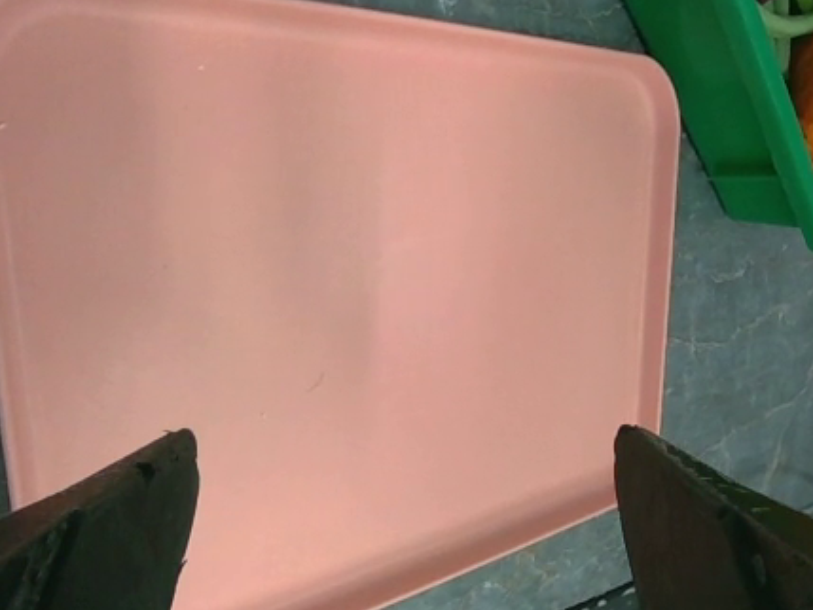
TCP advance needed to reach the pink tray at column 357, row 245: 12.3 cm.
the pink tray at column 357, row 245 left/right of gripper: Left.
